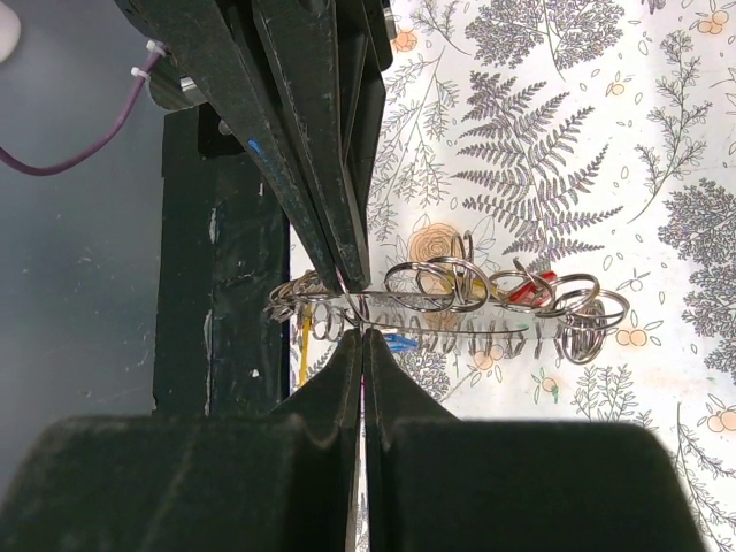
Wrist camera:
Prompt: Checking: how far is the spot at pixel (518, 124) from the spot at pixel (474, 48) (cm)?
Response: 7.2

Prompt: Judging from the image, how far is the spot at pixel (204, 64) from the spot at pixel (659, 292) (cm)?
Response: 27.1

Prompt: Pick the farther one: the spot at pixel (323, 169) or the spot at pixel (659, 292).
Response: spot at pixel (659, 292)

